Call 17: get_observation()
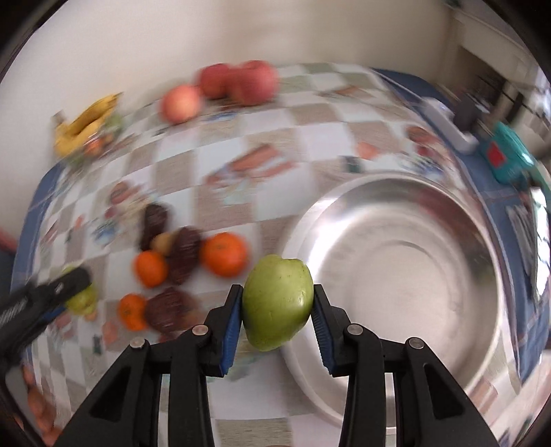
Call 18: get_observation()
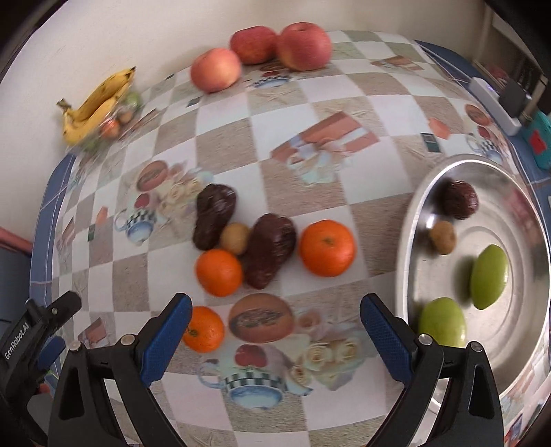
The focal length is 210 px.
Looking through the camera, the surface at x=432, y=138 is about 6 inches away.
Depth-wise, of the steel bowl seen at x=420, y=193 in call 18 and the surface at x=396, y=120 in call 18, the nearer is the steel bowl seen at x=420, y=193 in call 18.
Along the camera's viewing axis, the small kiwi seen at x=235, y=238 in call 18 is 6 inches out.
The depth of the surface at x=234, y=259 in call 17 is 6 inches.
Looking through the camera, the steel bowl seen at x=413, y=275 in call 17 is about 7 inches away.
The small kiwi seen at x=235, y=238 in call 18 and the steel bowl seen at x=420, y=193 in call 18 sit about 5 inches from each other.
